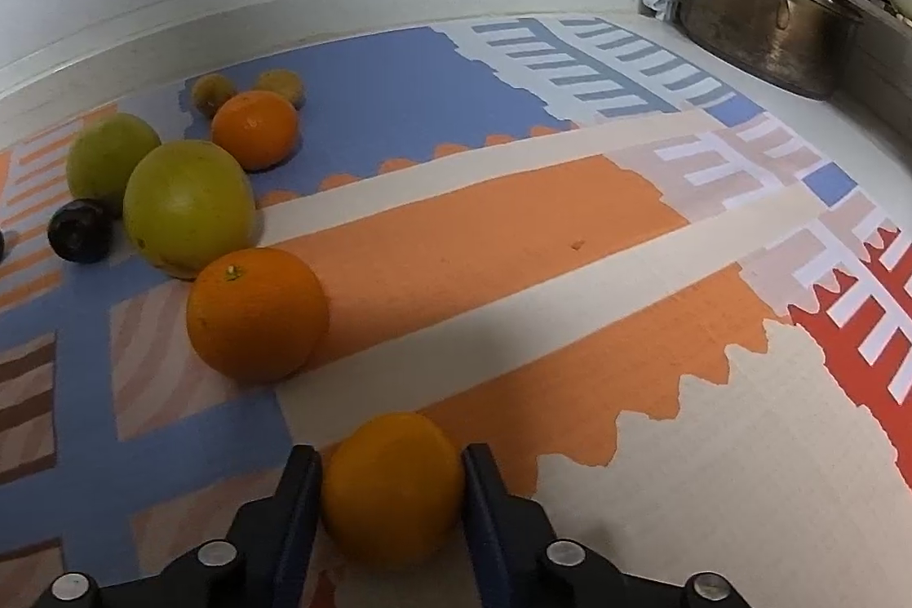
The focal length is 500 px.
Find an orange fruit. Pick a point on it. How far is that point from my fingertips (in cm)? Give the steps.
Where the fingertips would meet: at (393, 460), depth ≈ 12.9 cm
Orange fruit: at (257, 308), depth ≈ 12.9 cm
Forward = object depth − fingertip depth = 12.9 − 12.9 = 0.0 cm
Right of the fingertips ≈ -3.6 cm
Down from the fingertips ≈ -4.0 cm
Total distance = √(forward² + right² + down²) = √(0.0² + (-3.6)² + (-4.0)²) = 5.4 cm
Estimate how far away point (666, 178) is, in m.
0.211
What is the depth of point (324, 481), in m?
0.109
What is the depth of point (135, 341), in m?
0.159
